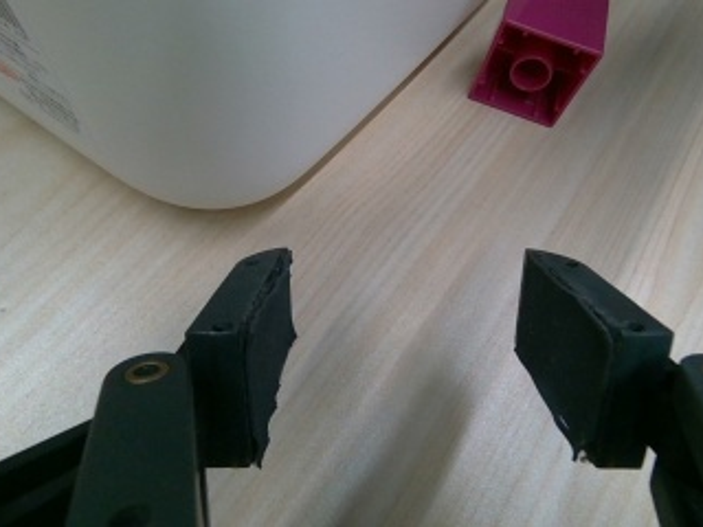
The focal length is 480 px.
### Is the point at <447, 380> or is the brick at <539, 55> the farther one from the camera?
The brick at <539, 55>.

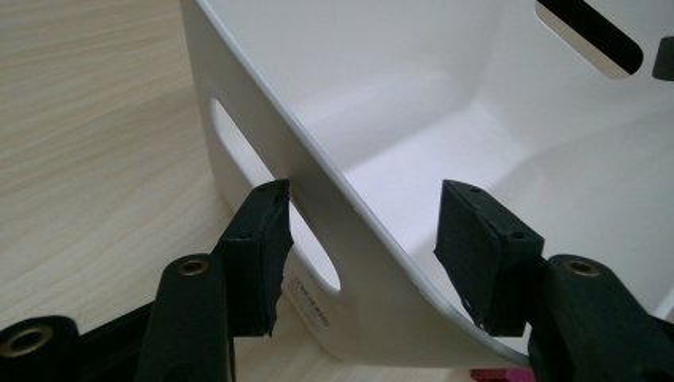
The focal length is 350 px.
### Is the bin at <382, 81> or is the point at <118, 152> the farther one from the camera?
The bin at <382, 81>.

